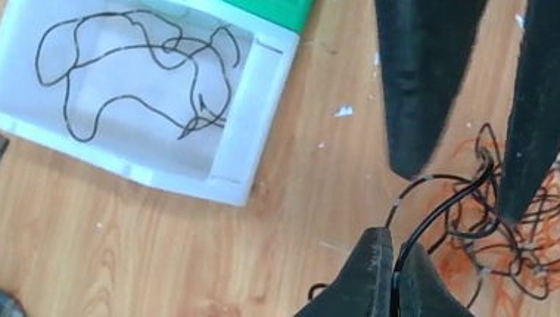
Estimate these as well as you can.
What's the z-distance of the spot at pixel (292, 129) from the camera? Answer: approx. 45.5cm
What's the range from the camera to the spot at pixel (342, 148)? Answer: approx. 43.9cm
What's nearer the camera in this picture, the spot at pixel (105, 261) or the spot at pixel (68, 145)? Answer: the spot at pixel (68, 145)
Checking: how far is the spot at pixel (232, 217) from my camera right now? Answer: approx. 46.7cm
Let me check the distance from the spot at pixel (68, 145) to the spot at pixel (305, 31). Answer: approx. 17.2cm
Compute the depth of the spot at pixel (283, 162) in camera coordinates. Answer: approx. 45.5cm
